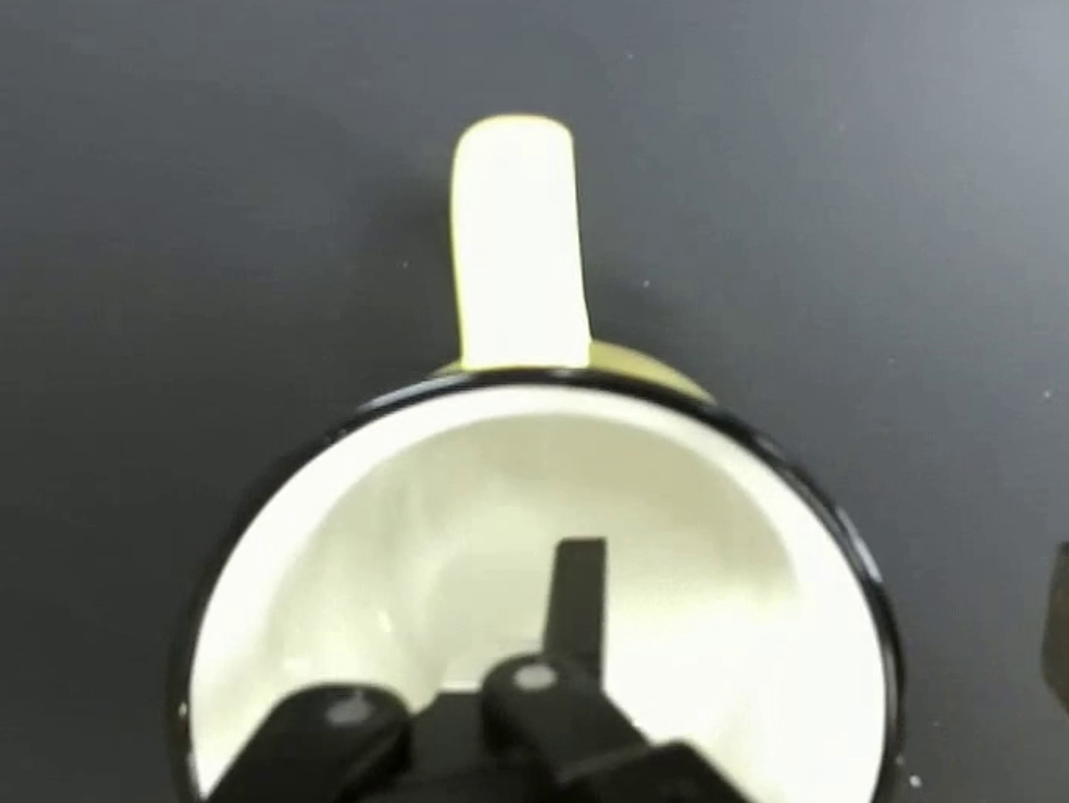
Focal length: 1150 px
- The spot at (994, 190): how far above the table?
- Roughly 0.000m.
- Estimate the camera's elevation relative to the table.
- Roughly 0.227m.
